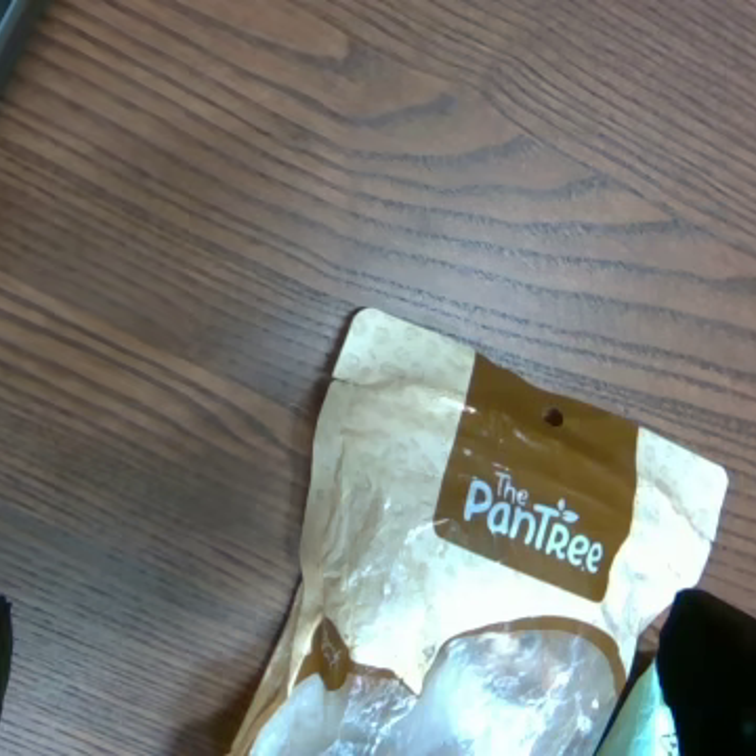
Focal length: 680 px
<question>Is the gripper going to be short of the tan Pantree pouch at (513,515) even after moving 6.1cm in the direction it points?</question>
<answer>Yes.</answer>
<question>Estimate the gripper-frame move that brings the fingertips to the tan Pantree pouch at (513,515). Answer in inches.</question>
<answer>Right: 2.4in, down: 2.4in, forward: 4.1in.</answer>
